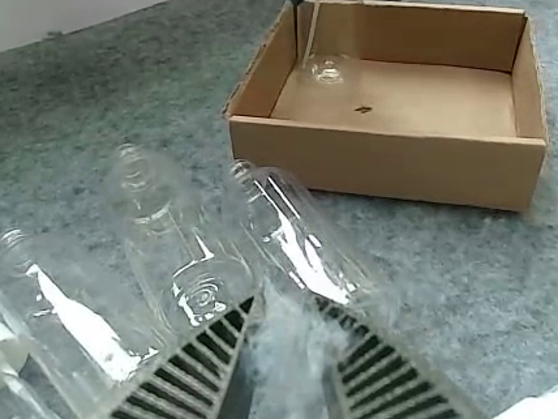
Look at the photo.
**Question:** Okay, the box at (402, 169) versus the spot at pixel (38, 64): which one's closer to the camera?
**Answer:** the box at (402, 169)

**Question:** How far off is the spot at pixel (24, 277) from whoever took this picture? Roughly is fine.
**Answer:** approximately 28 centimeters

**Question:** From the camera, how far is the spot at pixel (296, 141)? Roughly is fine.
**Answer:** approximately 29 centimeters

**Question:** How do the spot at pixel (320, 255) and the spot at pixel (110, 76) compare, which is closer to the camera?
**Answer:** the spot at pixel (320, 255)

